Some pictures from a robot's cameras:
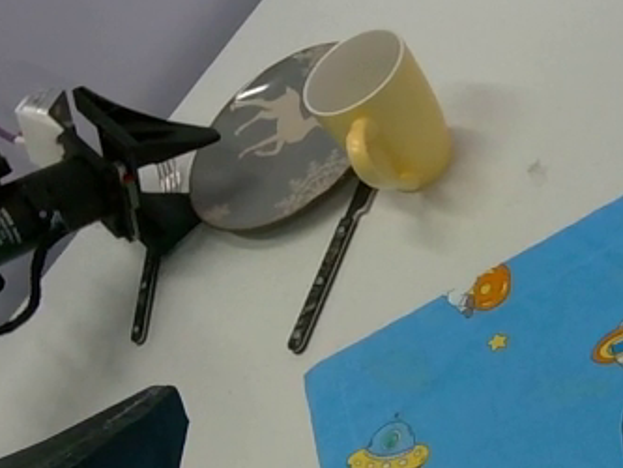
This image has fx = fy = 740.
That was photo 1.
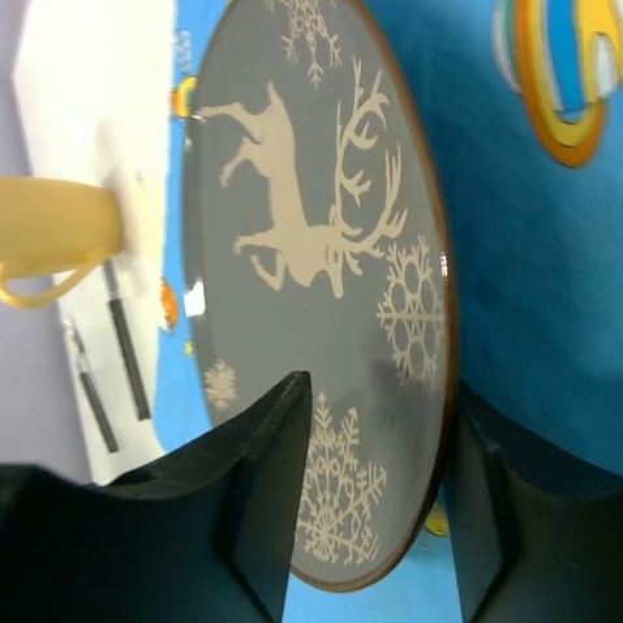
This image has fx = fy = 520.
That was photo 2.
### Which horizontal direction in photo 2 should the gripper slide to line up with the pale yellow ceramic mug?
left

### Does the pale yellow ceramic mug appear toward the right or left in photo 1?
right

